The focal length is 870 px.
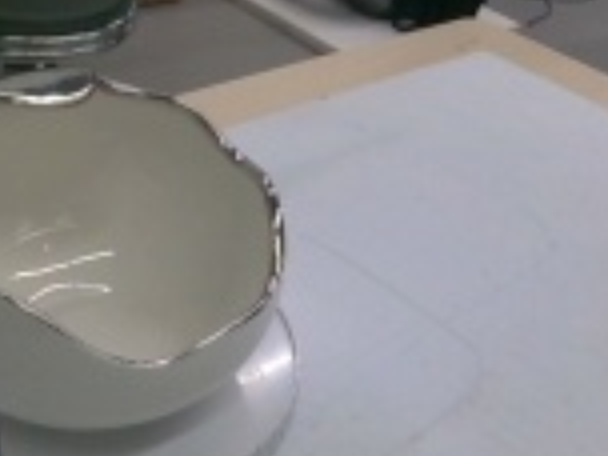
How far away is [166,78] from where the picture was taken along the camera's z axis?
6.956ft

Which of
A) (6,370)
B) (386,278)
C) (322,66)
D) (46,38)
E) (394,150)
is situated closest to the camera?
(6,370)

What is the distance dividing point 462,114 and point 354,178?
14.4 centimetres

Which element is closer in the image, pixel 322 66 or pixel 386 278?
pixel 386 278

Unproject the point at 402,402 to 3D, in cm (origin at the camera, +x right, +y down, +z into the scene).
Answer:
(4.3, 7.7, 37.5)

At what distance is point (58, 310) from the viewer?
0.33 meters

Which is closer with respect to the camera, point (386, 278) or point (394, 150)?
point (386, 278)

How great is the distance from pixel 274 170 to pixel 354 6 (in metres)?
2.15

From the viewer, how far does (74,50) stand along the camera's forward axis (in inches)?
46.34

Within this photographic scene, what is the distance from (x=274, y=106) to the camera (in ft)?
2.01

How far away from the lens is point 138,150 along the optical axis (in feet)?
1.14

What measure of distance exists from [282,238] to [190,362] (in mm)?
66

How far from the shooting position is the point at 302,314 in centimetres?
41.7

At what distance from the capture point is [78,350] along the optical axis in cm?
26.0

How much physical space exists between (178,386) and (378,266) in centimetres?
19.5

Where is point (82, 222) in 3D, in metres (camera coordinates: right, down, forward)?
(-0.088, -0.002, 0.349)

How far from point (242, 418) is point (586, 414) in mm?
162

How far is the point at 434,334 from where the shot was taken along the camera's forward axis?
418 mm

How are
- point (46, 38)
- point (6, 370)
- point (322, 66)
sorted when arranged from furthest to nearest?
point (46, 38), point (322, 66), point (6, 370)

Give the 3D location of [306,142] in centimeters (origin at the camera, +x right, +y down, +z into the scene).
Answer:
(0.2, -5.4, 56.4)

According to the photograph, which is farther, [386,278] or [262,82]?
[262,82]

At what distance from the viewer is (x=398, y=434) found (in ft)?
1.18

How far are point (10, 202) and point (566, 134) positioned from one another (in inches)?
17.23
